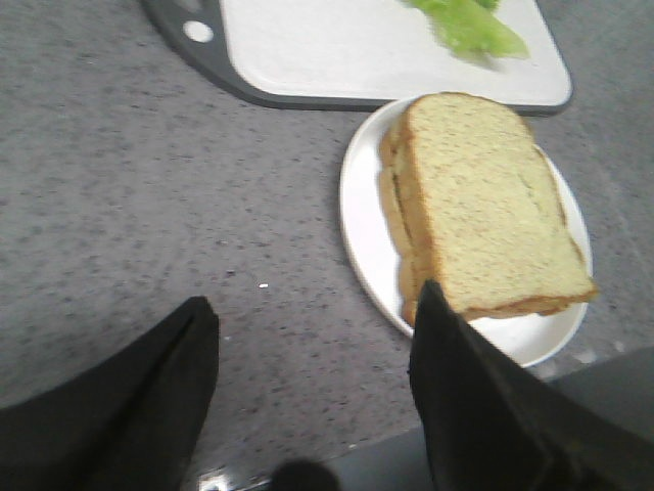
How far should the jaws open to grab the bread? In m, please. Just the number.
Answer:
0.109
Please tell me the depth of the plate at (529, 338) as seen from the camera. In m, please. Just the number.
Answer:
0.302
